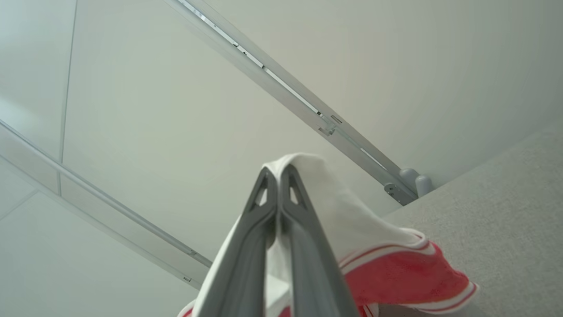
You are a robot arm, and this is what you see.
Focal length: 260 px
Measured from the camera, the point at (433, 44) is 20.8 in away.
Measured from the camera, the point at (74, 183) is 44.7 in away.
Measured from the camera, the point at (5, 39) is 30.2 in away.
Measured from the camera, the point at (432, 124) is 24.9 in away.
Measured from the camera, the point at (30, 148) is 42.2 in away.
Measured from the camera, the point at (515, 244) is 10.9 in away.
